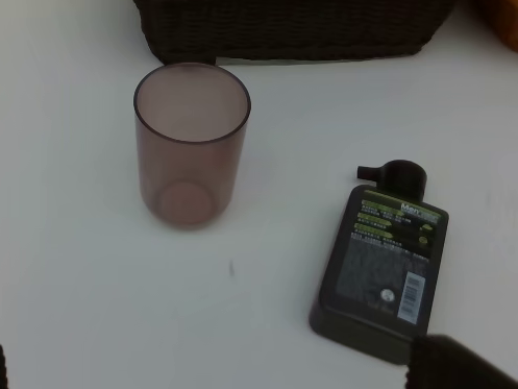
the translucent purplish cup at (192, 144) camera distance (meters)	0.35
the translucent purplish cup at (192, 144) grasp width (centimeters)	6
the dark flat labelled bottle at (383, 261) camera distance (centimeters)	39
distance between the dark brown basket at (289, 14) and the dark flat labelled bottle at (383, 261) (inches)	8
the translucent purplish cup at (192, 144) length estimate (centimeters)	11
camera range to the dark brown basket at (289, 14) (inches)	19
